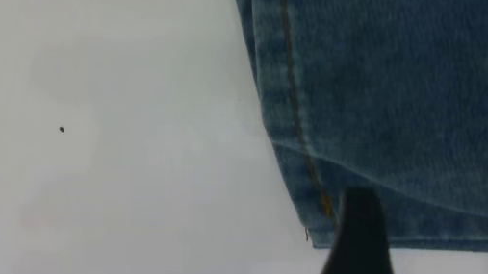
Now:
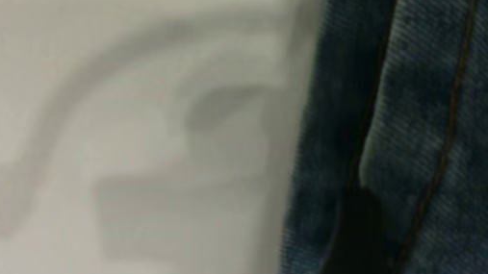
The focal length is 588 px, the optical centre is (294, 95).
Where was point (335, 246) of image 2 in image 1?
on the gripper
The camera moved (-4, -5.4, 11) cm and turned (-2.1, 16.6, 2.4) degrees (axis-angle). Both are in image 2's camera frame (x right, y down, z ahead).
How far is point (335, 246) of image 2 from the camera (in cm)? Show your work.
In image 1: it moves with the camera, so can't triangulate
Depth by eye ≈ 10.1 cm
